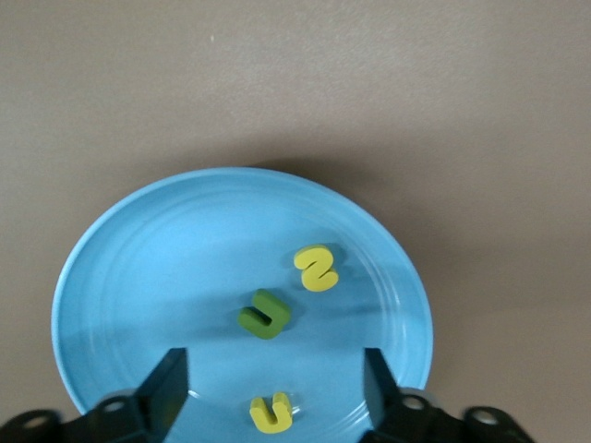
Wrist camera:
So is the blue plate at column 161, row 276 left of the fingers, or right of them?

Left

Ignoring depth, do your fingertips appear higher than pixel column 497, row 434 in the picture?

Yes

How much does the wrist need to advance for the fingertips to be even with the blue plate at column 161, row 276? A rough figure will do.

Approximately 3 centimeters

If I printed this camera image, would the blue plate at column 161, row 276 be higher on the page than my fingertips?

Yes

